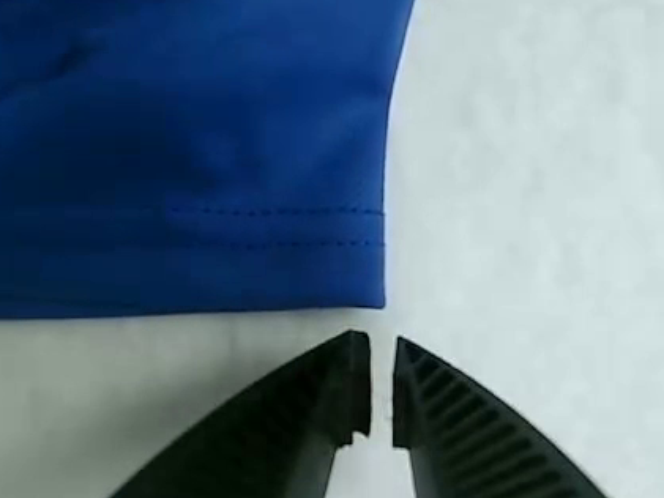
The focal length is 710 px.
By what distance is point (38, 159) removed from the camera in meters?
0.136

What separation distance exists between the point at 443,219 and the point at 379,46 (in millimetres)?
36

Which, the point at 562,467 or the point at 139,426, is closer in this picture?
the point at 562,467

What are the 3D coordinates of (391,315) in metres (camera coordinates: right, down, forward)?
(0.012, 0.013, 0.136)

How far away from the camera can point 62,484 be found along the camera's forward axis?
0.130m

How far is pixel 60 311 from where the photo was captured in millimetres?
133

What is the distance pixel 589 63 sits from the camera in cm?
14.3

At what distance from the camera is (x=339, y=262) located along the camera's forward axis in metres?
0.136

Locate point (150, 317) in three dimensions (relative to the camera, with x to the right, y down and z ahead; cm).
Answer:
(-3.3, 1.3, 13.4)

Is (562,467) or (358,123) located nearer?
(562,467)

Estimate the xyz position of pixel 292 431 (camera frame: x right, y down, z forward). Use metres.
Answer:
(-0.006, 0.026, 0.104)

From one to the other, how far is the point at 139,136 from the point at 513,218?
7.3 centimetres

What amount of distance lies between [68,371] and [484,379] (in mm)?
76

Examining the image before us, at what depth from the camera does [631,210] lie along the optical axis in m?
0.141

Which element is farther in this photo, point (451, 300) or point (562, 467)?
point (451, 300)

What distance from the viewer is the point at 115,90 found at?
5.33 inches

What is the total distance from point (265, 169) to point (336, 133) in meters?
0.015

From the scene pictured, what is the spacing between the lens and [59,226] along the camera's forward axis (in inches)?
5.34

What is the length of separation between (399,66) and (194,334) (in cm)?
6.5

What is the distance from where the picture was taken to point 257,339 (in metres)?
0.136

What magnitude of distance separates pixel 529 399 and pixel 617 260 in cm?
3.4
